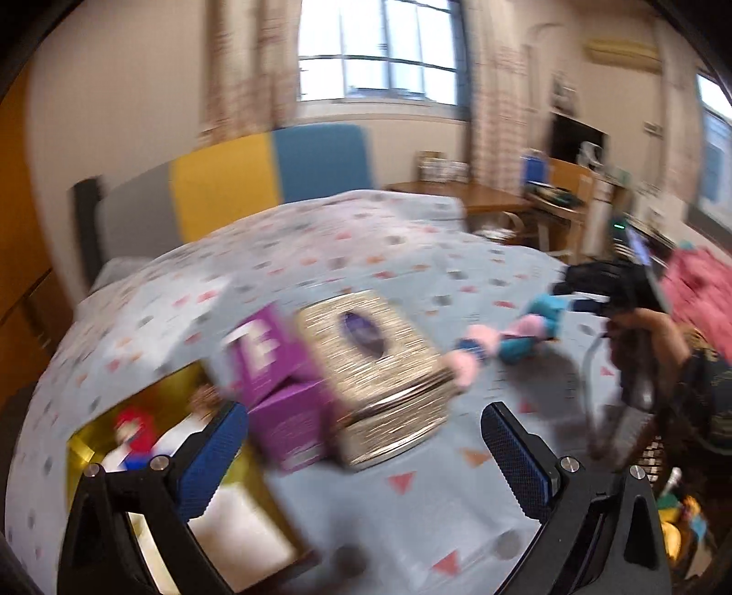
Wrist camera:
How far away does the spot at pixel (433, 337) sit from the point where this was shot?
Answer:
Close to 42.6 cm.
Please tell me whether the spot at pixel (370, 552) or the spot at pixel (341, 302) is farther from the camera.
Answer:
Probably the spot at pixel (341, 302).
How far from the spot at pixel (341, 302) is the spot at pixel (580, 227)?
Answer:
Roughly 215.0 cm in a straight line.
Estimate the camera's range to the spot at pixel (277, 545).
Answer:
18.7 cm.
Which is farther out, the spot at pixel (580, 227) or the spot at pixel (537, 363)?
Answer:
Looks like the spot at pixel (580, 227).
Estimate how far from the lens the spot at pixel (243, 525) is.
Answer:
It's 19.3 cm away.
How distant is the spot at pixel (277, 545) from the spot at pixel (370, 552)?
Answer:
About 8.5 cm.
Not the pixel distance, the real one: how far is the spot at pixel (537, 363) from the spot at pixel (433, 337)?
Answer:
I get 17.1 cm.
